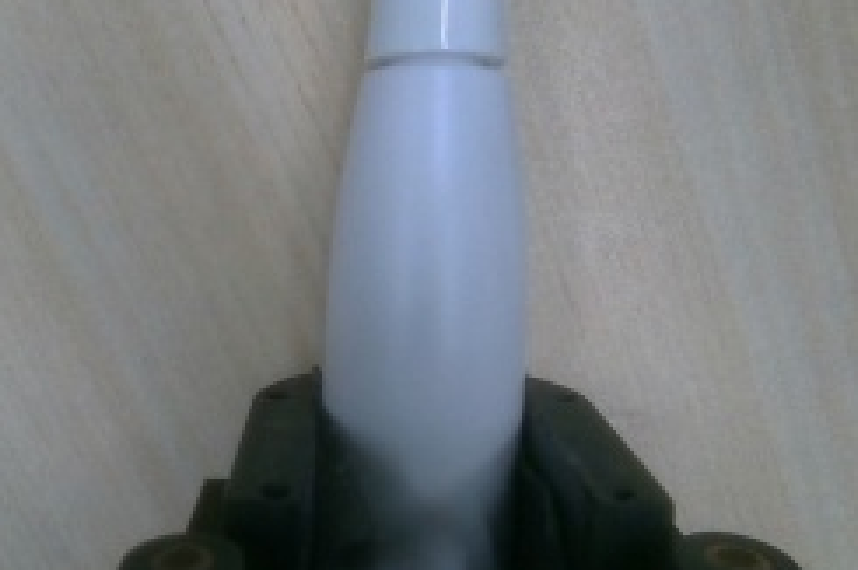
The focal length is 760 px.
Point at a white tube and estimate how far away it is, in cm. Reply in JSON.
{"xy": [421, 358], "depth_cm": 7.9}
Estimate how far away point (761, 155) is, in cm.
10.4
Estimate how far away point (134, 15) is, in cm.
9.7
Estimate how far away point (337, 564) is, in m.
0.088
